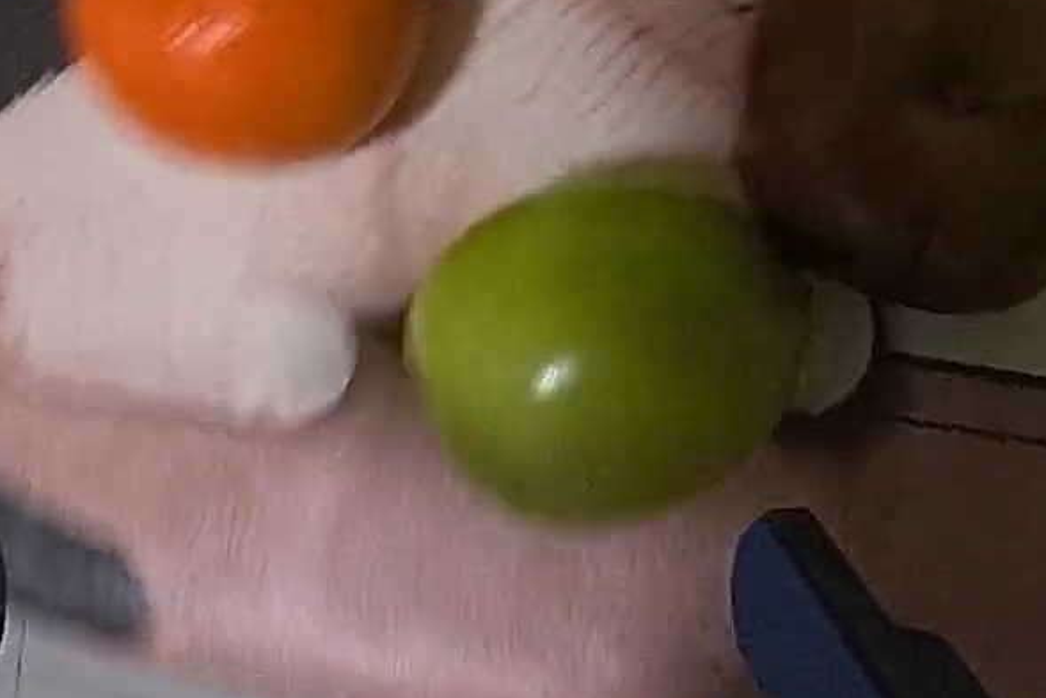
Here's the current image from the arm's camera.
If the picture loses rows of pixels from its bottom, does the brown fruit at pixel (935,100) outlast the green apple?
yes
When pixel columns are numbered from the left, which object has the smaller column index, the green apple or the brown fruit at pixel (935,100)?
the green apple
If a robot used the green apple's position as its estimate of where the brown fruit at pixel (935,100) is, which way would that estimate be off in the image, left or right?
left
If this picture were rotated 90 degrees clockwise, which of the green apple or the brown fruit at pixel (935,100) would be further left?
the green apple
